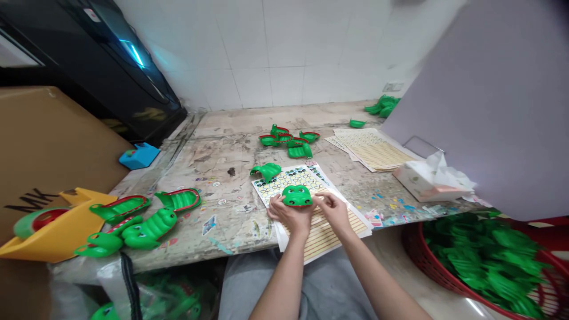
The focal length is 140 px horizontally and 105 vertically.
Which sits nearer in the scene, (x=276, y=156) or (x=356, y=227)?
(x=356, y=227)

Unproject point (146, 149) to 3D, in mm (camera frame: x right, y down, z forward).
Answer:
(-598, -72, 609)

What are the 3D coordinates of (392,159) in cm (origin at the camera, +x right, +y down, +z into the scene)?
(45.1, -1.1, 57.3)

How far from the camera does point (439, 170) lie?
36.7cm

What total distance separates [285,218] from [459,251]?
1.027 meters

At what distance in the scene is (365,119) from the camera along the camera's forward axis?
3.040ft

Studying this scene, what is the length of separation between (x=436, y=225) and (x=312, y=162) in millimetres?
936

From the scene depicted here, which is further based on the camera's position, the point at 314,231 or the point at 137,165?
the point at 137,165

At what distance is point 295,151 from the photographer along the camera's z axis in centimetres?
60.0

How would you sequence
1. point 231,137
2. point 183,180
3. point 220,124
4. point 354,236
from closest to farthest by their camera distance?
point 354,236, point 183,180, point 231,137, point 220,124

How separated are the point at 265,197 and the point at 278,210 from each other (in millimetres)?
86

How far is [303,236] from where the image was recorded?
1.020ft

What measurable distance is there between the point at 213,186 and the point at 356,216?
1.533 ft

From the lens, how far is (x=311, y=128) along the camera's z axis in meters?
0.837

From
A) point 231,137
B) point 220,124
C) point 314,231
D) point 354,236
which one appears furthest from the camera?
point 220,124

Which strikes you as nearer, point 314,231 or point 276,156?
point 314,231

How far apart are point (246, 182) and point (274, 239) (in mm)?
243

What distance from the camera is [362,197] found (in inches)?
17.22

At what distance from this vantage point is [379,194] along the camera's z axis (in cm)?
44.6

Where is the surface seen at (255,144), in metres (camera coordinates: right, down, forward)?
(-0.142, -0.115, 0.708)

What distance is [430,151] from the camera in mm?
551

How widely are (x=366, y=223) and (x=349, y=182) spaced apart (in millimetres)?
172

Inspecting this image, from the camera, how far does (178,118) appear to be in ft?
3.151
